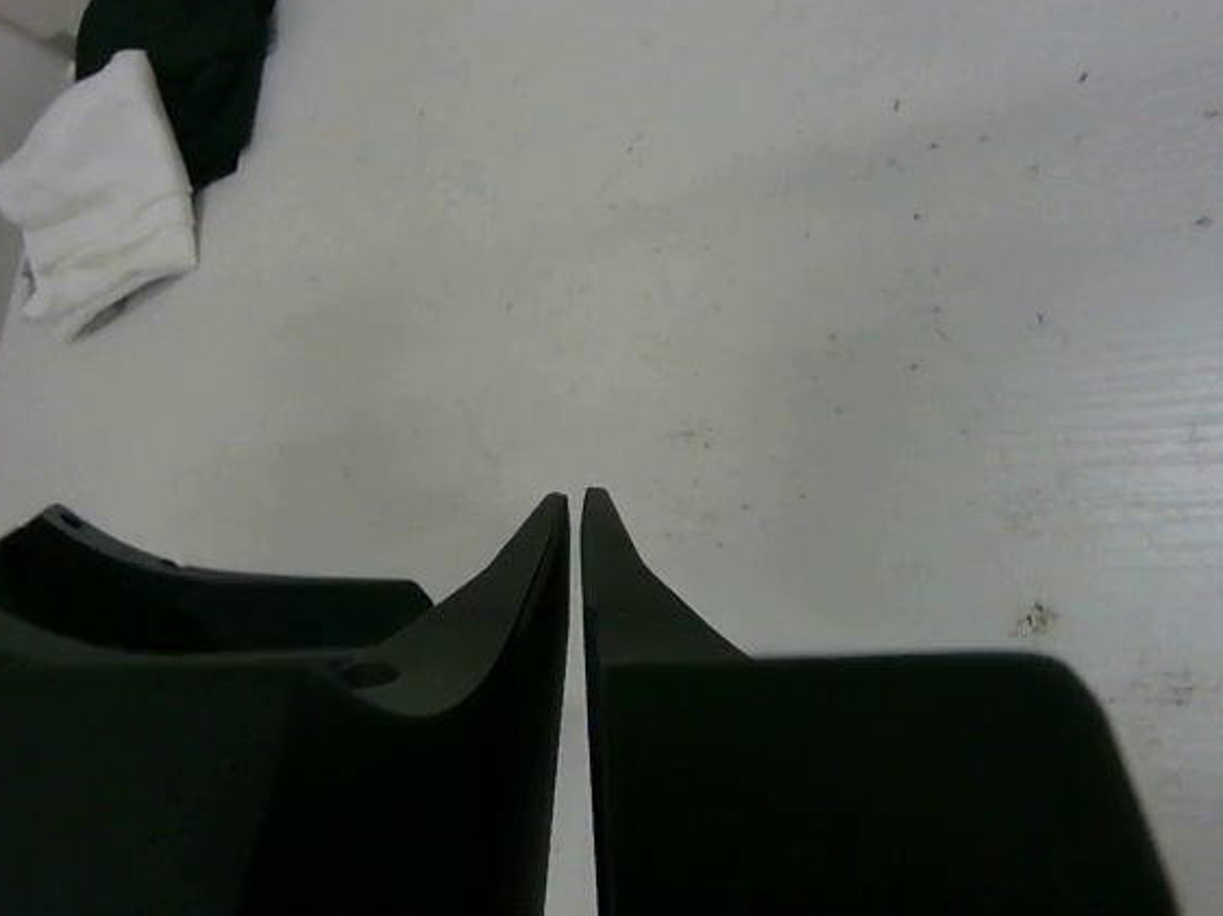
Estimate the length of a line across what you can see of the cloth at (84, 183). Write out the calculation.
Physical size ≈ 12.6 cm
Endpoints: (57, 99), (122, 299)
Size in pixels = √((122 - 57)² + (299 - 99)²) = 210 px
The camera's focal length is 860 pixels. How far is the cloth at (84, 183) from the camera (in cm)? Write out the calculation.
Distance = focal length × physical size / size in pixels = 860 × 12.6 / 210 = 51.6 cm
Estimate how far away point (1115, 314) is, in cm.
22.1
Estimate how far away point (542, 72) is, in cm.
37.1
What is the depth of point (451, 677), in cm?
7.4
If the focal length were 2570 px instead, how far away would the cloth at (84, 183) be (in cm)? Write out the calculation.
Distance = focal length × physical size / size in pixels = 2570 × 12.6 / 210 = 154.2 cm
